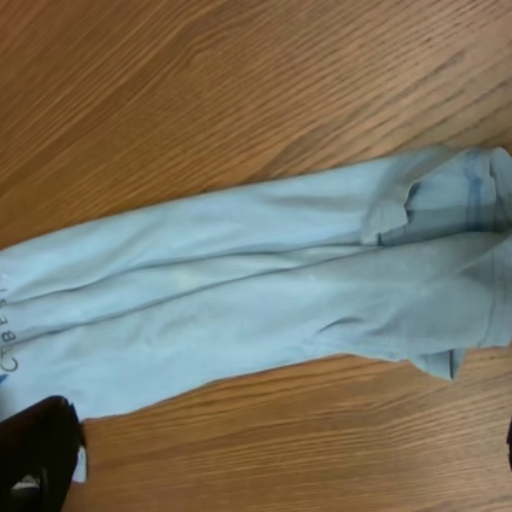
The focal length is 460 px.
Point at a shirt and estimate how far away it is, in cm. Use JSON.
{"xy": [242, 286], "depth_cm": 34.8}
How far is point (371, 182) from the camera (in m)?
0.293
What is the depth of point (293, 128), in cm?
30.3
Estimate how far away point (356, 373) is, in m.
0.335
